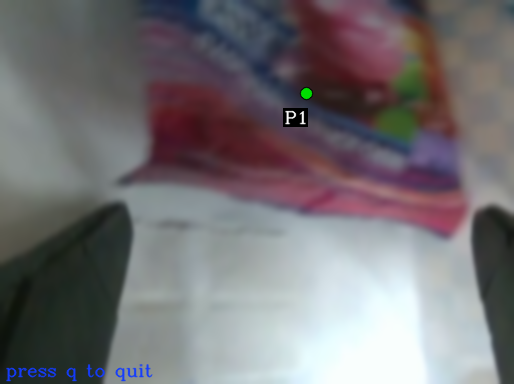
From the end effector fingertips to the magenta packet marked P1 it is 3.6 centimeters.
